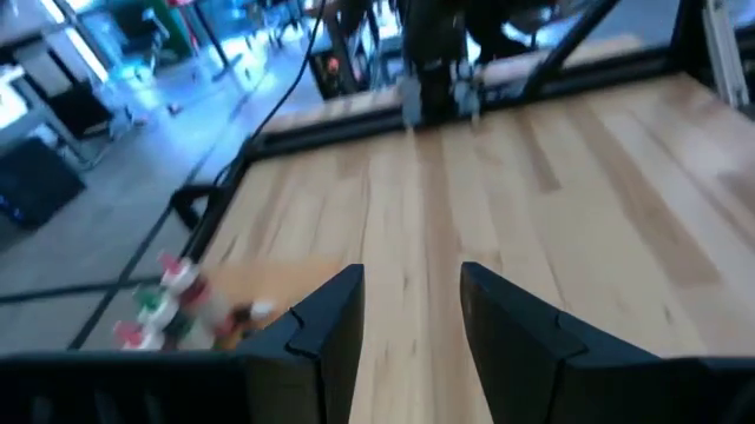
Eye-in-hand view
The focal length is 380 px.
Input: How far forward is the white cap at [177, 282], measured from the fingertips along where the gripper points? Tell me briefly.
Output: The white cap at [177, 282]: 22.8 centimetres.
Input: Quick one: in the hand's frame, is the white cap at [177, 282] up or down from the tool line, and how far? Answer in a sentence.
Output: The gripper's vertical error to the white cap at [177, 282], expressed in its own frame, is 13.1 centimetres down.
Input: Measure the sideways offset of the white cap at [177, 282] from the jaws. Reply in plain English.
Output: 20.8 centimetres to the left to line up with the white cap at [177, 282].
